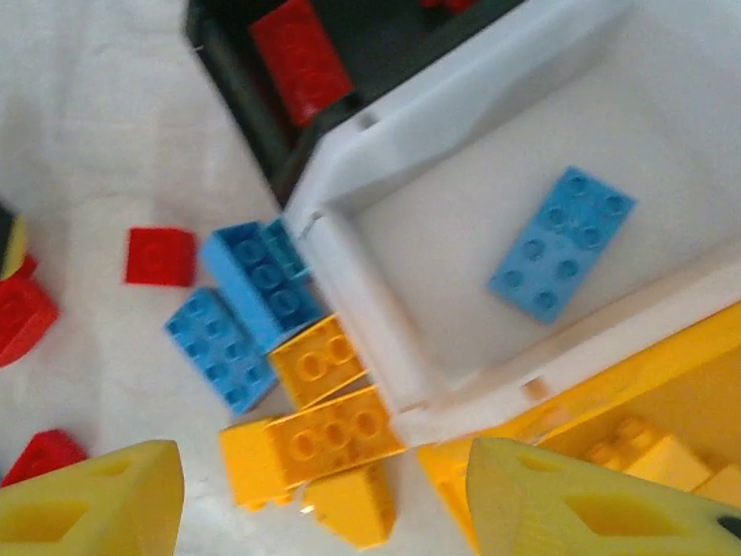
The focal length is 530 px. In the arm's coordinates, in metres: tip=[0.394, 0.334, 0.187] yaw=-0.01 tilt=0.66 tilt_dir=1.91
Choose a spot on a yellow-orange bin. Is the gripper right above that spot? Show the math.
Yellow-orange bin: pixel (641, 387)
Where the gripper would land: (403, 398)
Offset right in the picture ≈ 0.078 m
Offset up in the picture ≈ 0.008 m
Picture right, in the arm's axes = (cos(yaw), sin(yaw)) = (cos(-0.01), sin(-0.01)) = (1.000, -0.010)
Picture up, in the arm's axes = (-sin(yaw), cos(yaw)) = (0.010, 1.000)
Move = offset right × picture right + offset up × picture up = 0.078 × (1.000, -0.010) + 0.008 × (0.010, 1.000) = (0.078, 0.007) m
New position = tip + move = (0.394, 0.334) + (0.078, 0.007) = (0.472, 0.341) m
Distance to move = √(0.078² + 0.007²) = 0.078 m
Lined up (within 0.02 m)? 0.078 ≥ 0.02, so no
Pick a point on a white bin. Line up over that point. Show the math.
White bin: pixel (388, 200)
Where the gripper would land: (403, 398)
Offset right in the picture ≈ -0.007 m
Offset up in the picture ≈ 0.096 m
Picture right, in the arm's axes = (cos(yaw), sin(yaw)) = (cos(-0.01), sin(-0.01)) = (1.000, -0.010)
Picture up, in the arm's axes = (-sin(yaw), cos(yaw)) = (0.010, 1.000)
Move = offset right × picture right + offset up × picture up = -0.007 × (1.000, -0.010) + 0.096 × (0.010, 1.000) = (-0.006, 0.096) m
New position = tip + move = (0.394, 0.334) + (-0.006, 0.096) = (0.388, 0.430) m
Distance to move = √((-0.006)² + 0.096²) = 0.096 m
Already lined up (within 0.02 m)? 0.096 ≥ 0.02, so no
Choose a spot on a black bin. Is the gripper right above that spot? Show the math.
Black bin: pixel (235, 40)
Where the gripper would land: (403, 398)
Offset right in the picture ≈ -0.078 m
Offset up in the picture ≈ 0.177 m
Picture right, in the arm's axes = (cos(yaw), sin(yaw)) = (cos(-0.01), sin(-0.01)) = (1.000, -0.010)
Picture up, in the arm's axes = (-sin(yaw), cos(yaw)) = (0.010, 1.000)
Move = offset right × picture right + offset up × picture up = -0.078 × (1.000, -0.010) + 0.177 × (0.010, 1.000) = (-0.076, 0.178) m
New position = tip + move = (0.394, 0.334) + (-0.076, 0.178) = (0.318, 0.512) m
Distance to move = √((-0.076)² + 0.178²) = 0.194 m
Lined up (within 0.02 m)? 0.194 ≥ 0.02, so no
